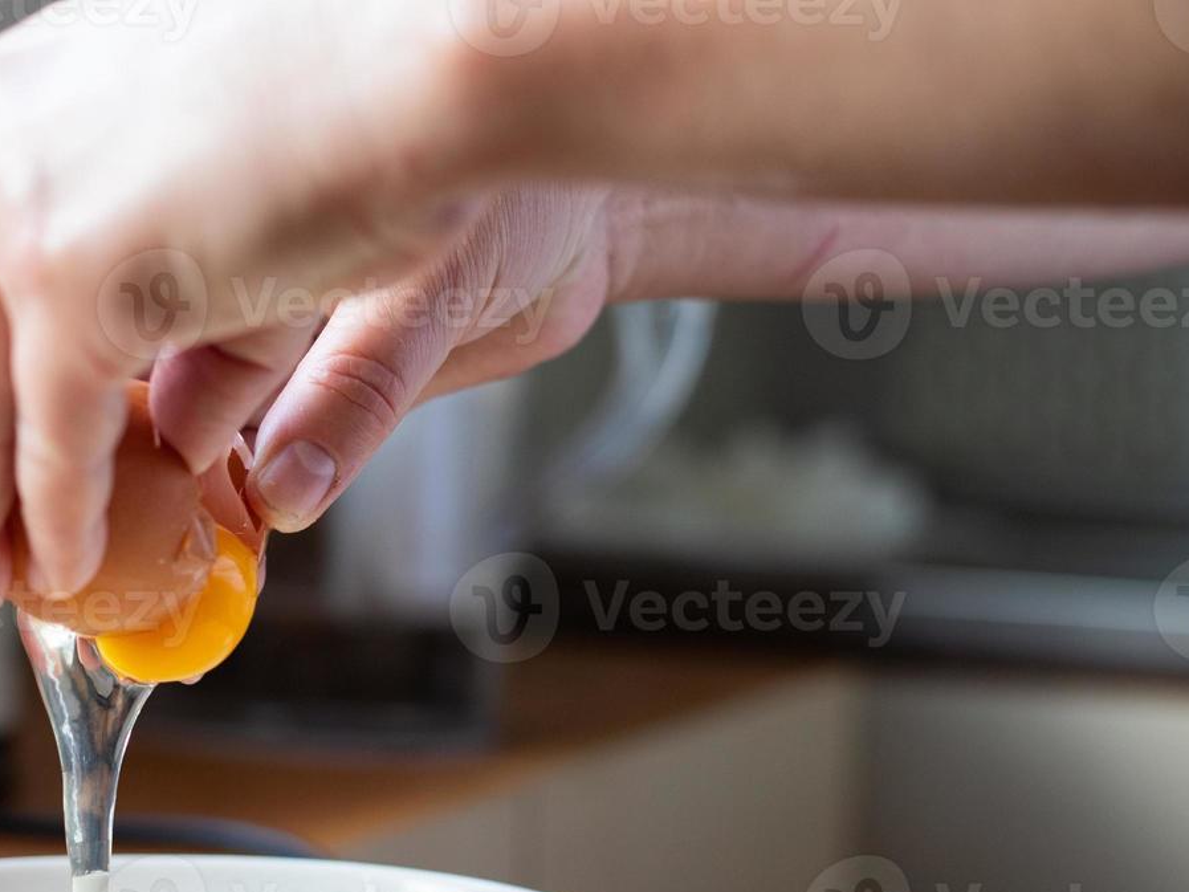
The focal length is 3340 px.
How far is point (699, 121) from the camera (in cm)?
55.7
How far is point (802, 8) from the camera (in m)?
0.551
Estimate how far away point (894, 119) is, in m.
0.551
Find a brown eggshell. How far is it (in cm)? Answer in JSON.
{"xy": [137, 542], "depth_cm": 64.7}
